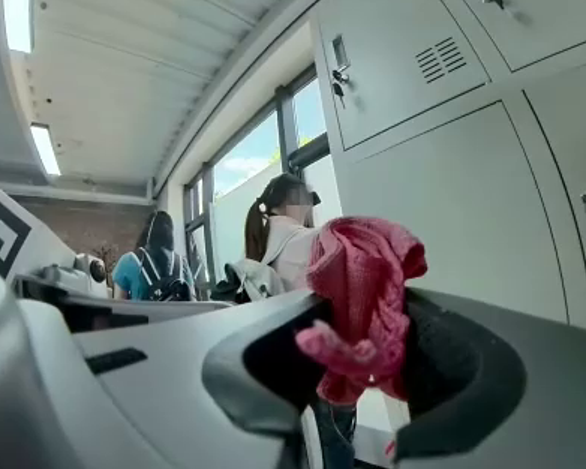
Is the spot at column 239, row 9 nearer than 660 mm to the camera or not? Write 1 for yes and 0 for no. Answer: 0
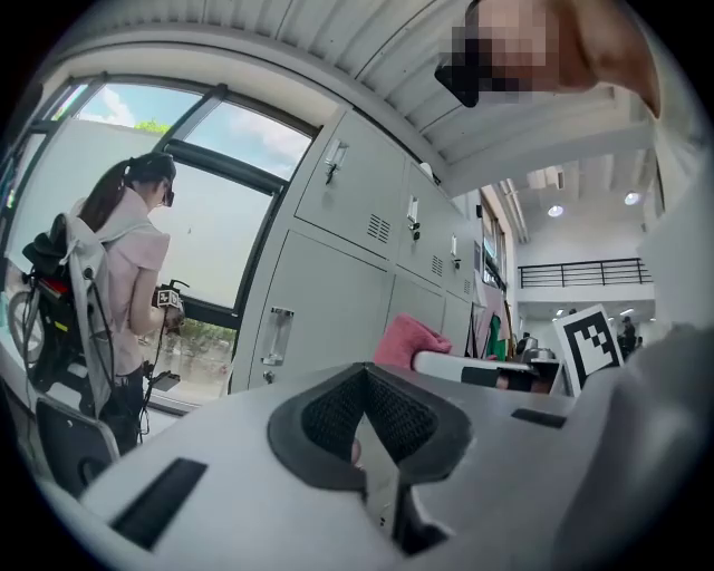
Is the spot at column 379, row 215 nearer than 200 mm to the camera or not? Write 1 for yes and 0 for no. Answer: 0
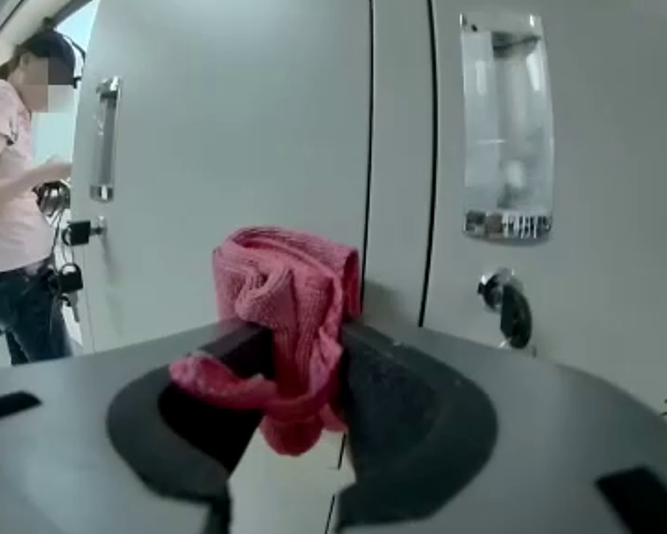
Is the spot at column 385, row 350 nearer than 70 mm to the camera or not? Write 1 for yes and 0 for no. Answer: 0
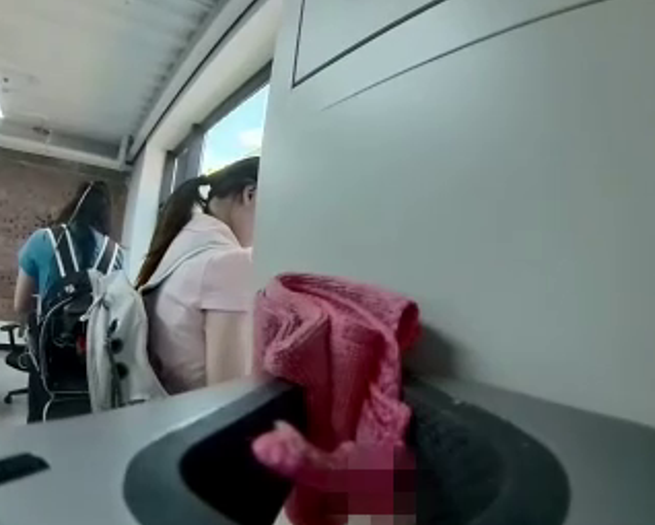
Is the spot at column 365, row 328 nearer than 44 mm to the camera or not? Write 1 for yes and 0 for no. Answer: 0
